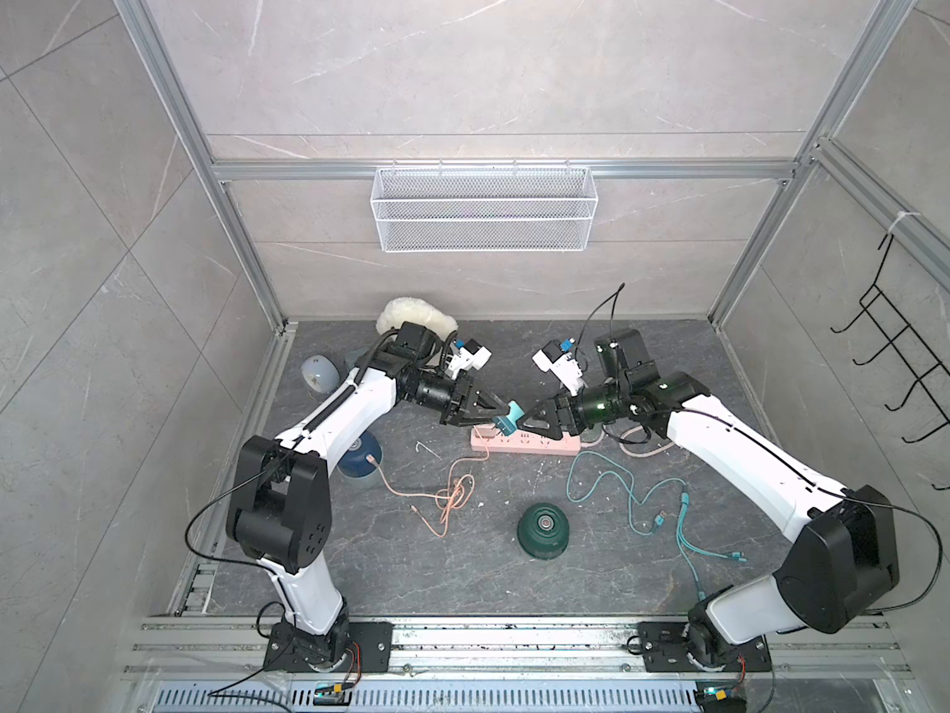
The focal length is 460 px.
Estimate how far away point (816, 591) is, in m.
0.439
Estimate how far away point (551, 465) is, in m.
0.962
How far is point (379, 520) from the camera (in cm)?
89.1
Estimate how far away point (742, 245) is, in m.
1.102
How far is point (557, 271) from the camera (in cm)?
115.9
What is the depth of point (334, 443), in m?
0.523
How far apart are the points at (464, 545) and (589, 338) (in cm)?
60.8
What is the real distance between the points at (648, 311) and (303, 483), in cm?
105.3
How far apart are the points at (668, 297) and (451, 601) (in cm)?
91.1
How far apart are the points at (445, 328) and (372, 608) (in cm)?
53.9
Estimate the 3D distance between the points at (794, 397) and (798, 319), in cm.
16.8
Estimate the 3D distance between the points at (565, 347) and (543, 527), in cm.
30.5
